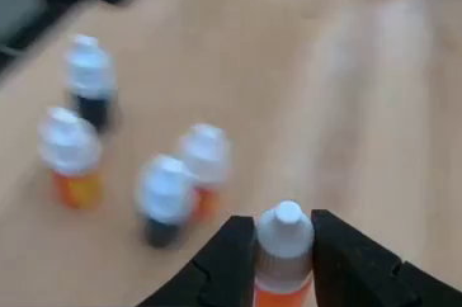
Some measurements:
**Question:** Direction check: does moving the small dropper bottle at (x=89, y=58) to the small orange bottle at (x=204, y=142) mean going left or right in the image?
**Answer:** right

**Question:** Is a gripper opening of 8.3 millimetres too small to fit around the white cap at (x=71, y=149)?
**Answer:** Yes.

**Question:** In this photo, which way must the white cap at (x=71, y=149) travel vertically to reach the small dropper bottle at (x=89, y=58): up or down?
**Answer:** up

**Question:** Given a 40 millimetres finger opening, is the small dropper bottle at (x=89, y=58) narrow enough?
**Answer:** Yes.

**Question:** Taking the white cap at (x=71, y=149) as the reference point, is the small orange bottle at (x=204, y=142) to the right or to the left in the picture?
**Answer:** right

